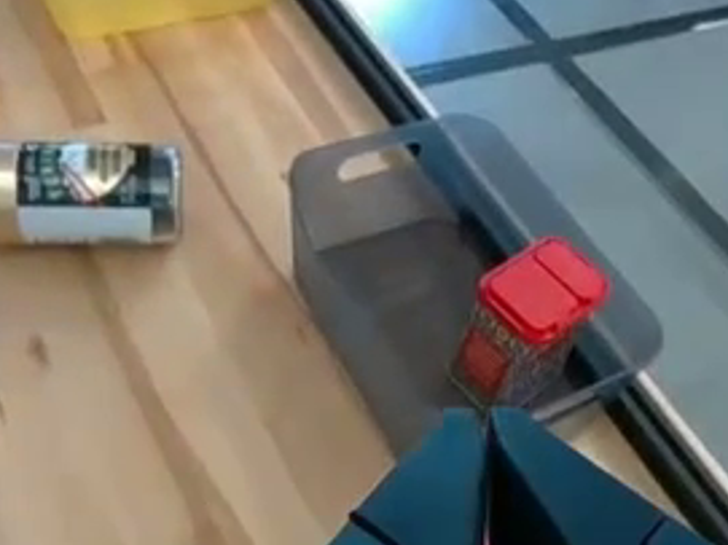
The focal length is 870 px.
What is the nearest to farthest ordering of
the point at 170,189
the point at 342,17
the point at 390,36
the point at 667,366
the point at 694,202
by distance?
the point at 170,189, the point at 342,17, the point at 667,366, the point at 694,202, the point at 390,36

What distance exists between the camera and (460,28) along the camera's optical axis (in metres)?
2.233

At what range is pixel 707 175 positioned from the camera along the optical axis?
6.551 ft

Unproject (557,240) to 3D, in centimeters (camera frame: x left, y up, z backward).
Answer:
(-10.5, 1.7, -47.2)

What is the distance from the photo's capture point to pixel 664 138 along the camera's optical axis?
2.062m

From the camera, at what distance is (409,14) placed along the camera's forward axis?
2235 millimetres

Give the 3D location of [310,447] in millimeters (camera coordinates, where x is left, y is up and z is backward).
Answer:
(28, -93, -468)

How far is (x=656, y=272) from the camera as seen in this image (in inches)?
69.97

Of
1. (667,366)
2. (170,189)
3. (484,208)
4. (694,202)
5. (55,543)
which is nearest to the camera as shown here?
(55,543)

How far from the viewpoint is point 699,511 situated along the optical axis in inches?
18.18

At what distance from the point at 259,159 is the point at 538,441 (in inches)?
20.73

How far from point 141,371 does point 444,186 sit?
0.746 ft

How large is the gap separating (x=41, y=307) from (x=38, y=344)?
26 millimetres

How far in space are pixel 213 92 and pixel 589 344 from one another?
324mm

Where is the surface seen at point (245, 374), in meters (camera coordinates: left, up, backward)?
(0.065, -0.057, -0.493)

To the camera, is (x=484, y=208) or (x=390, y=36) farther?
(x=390, y=36)

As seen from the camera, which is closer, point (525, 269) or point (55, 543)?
point (55, 543)

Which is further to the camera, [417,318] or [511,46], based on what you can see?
[511,46]

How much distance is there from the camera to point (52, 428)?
45.6 cm

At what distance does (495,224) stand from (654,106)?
1.749 m

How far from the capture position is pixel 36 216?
49.5 centimetres

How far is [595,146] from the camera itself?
2009 mm

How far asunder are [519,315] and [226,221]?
21.5 centimetres
